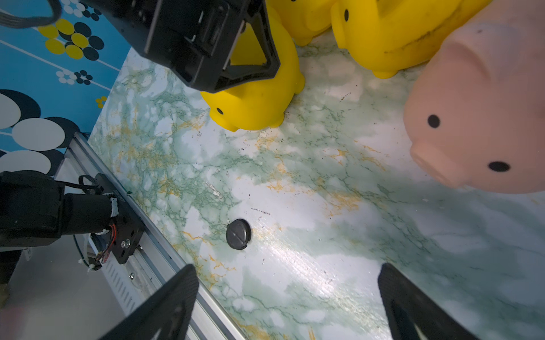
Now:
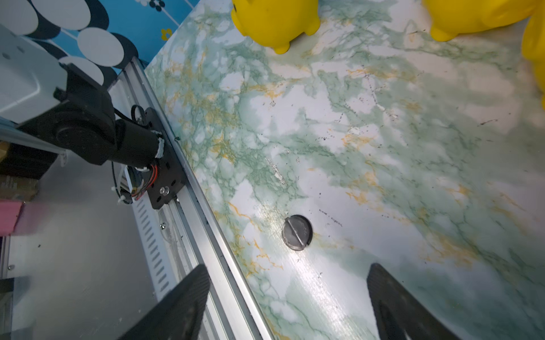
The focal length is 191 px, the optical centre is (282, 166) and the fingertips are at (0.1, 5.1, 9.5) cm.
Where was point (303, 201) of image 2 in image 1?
[238, 206]
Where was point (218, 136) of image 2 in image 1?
[162, 177]
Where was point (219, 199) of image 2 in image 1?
[174, 232]
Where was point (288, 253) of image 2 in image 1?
[236, 254]
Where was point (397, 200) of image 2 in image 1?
[302, 178]
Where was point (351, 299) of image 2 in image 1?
[288, 271]
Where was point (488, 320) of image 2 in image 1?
[376, 243]
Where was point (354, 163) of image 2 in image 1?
[268, 160]
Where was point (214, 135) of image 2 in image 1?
[159, 178]
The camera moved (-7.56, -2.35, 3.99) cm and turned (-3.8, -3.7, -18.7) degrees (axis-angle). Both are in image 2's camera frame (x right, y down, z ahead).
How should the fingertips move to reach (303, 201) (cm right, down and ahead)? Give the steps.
In image 1: (238, 206)
Lens distortion: small
Without the rotation = (238, 206) rotated by (3.8, 3.7, 18.7) degrees = (243, 179)
Parallax in x = 243 - 303 = -60 px
Pixels from centre = 243 - 282 = -39 px
Depth = (focal length × move right - pixels from centre × move ahead) / parallax = (191 × (-7.56) - (-39) × 3.99) / (-60) = (-1443.96 - (-155.61)) / (-60) = -1288.35 / (-60) = 21.5 cm
Right of the camera ≈ 2.3 cm
Down from the camera ≈ 3.7 cm
Offset = (right, down, depth) - fingertips = (2.3, 3.7, 21.5) - (0.1, 5.1, 9.5) = (2.2, -1.4, 12.0) cm
Is that point where the fingertips would close? no
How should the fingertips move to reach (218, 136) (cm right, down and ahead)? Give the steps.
In image 1: (162, 177)
Lens distortion: small
Without the rotation = (162, 177) rotated by (3.8, 3.7, 18.7) degrees = (183, 129)
Parallax in x = 183 - 218 = -35 px
Pixels from centre = 183 - 282 = -99 px
Depth = (focal length × move right - pixels from centre × move ahead) / parallax = (191 × (-7.56) - (-99) × 3.99) / (-35) = (-1443.96 - (-395.01)) / (-35) = -1048.95 / (-35) = 30.0 cm
Right of the camera ≈ -10.2 cm
Down from the camera ≈ -4.4 cm
Offset = (right, down, depth) - fingertips = (-10.2, -4.4, 30.0) - (0.1, 5.1, 9.5) = (-10.3, -9.5, 20.5) cm
Is that point where the fingertips would close? no
